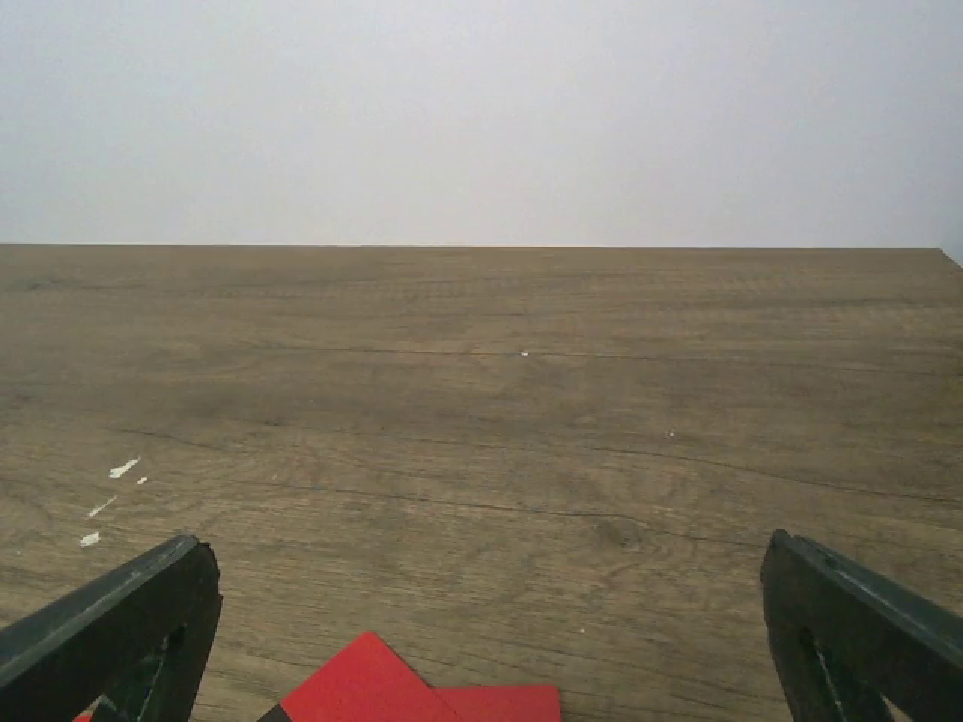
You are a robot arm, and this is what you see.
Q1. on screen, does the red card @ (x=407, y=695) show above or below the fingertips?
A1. The red card @ (x=407, y=695) appears below the fingertips in the shot.

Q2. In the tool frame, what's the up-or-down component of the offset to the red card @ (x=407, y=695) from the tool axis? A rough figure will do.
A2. Estimate: 11 centimeters down.

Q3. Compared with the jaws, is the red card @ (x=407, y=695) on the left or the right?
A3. I'd say left.

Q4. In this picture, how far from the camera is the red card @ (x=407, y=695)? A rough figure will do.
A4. Somewhere near 19 centimeters.

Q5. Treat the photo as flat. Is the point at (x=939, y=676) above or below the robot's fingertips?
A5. In the photo, the point at (x=939, y=676) is below the robot's fingertips.

